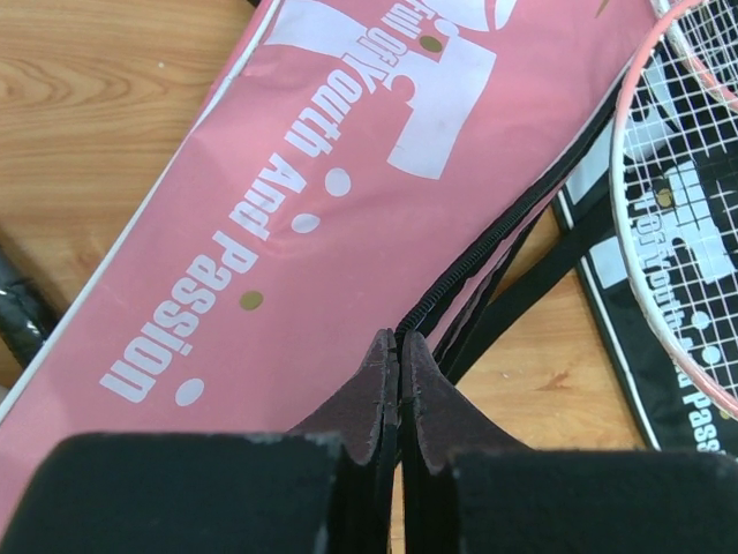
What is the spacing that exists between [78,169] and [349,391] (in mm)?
246

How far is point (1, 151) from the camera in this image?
26.8cm

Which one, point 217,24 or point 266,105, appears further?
point 217,24

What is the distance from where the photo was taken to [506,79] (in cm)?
29.3

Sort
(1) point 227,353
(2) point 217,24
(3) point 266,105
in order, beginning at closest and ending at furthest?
(1) point 227,353, (3) point 266,105, (2) point 217,24

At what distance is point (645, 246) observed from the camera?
0.32m

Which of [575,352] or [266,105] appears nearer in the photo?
[266,105]

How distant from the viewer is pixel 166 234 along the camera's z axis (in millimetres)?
240

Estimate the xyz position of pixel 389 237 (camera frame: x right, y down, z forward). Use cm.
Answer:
(1.1, -2.1, 26.6)

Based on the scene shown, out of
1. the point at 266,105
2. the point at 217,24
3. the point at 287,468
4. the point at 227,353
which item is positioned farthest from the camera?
the point at 217,24

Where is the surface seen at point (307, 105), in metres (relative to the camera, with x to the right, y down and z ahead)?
(-0.032, -0.090, 0.266)

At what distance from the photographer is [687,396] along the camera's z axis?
1.033 ft

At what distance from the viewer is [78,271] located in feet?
0.90

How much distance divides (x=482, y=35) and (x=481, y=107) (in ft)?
0.15

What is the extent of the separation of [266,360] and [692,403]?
10.93 inches

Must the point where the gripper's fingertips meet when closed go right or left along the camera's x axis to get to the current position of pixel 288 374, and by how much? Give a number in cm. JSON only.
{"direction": "left", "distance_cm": 4.7}

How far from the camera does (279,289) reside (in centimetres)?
24.7

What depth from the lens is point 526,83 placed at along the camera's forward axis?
29.5 centimetres

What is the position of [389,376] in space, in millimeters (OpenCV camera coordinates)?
(4, 21, 106)

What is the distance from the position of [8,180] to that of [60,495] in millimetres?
295

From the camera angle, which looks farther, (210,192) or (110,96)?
(110,96)

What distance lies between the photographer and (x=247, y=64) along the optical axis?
10.45 inches

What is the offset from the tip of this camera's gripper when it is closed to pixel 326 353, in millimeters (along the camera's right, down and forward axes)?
(-30, 19, 97)

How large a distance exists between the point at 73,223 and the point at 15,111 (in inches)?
2.50

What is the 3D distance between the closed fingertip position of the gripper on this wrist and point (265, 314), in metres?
0.11

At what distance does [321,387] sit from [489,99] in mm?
190

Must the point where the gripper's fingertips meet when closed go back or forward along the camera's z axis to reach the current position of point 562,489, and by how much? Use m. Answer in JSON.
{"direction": "back", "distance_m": 0.118}
